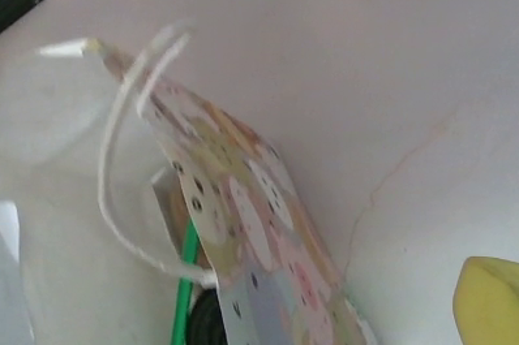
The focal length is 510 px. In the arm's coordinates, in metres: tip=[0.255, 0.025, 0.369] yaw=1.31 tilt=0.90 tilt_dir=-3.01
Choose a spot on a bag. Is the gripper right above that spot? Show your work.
Bag: at (282, 244)
Spot straight below the gripper: (399, 283)
Error right in the picture ≈ -0.042 m
Error up in the picture ≈ 0.020 m
Picture right, in the arm's axes = (cos(yaw), sin(yaw)) = (cos(1.31), sin(1.31)) = (0.258, 0.966)
Picture up, in the arm's axes = (-sin(yaw), cos(yaw)) = (-0.966, 0.258)
Move = error right × picture right + error up × picture up = -0.042 × (0.258, 0.966) + 0.020 × (-0.966, 0.258) = (-0.030, -0.035) m
New position = tip + move = (0.255, 0.025) + (-0.030, -0.035) = (0.225, -0.010) m
Length of the move = √((-0.030)² + (-0.035)²) = 0.046 m
Lined up (within 0.02 m)? 0.046 ≥ 0.02, so no
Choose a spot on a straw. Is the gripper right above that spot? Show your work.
Straw: at (179, 335)
Spot straight below the gripper: (399, 283)
Error right in the picture ≈ -0.131 m
Error up in the picture ≈ -0.034 m
Picture right, in the arm's axes = (cos(yaw), sin(yaw)) = (cos(1.31), sin(1.31)) = (0.258, 0.966)
Picture up, in the arm's axes = (-sin(yaw), cos(yaw)) = (-0.966, 0.258)
Move = error right × picture right + error up × picture up = -0.131 × (0.258, 0.966) + (-0.034) × (-0.966, 0.258) = (-0.001, -0.135) m
New position = tip + move = (0.255, 0.025) + (-0.001, -0.135) = (0.254, -0.110) m
Length of the move = √((-0.001)² + (-0.135)²) = 0.135 m
Lined up (within 0.02 m)? 0.135 ≥ 0.02, so no
